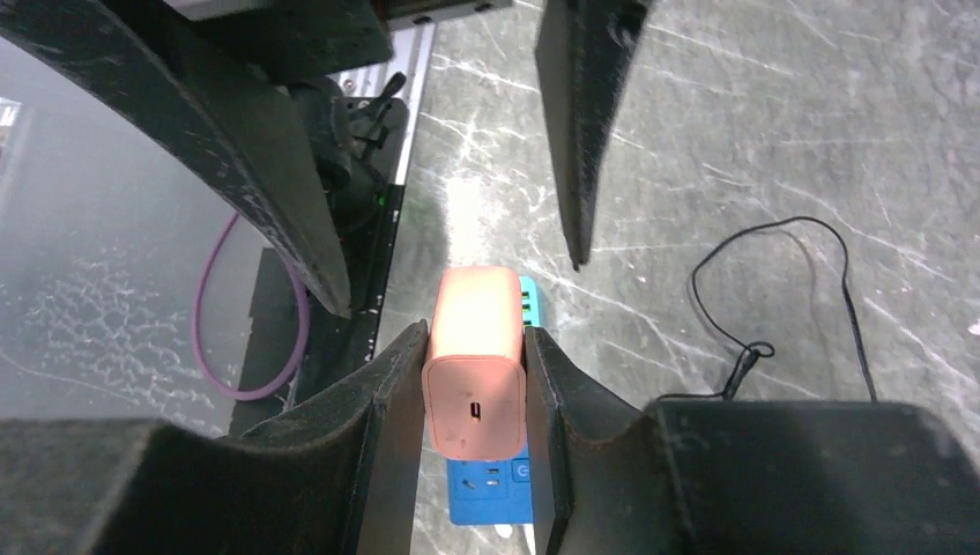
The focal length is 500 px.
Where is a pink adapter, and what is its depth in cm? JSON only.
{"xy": [474, 380], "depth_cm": 13.0}
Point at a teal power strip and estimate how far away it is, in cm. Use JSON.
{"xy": [488, 485], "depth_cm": 29.3}
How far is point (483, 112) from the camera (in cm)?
45.3
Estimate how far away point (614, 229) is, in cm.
40.4
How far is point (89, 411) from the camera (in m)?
0.467
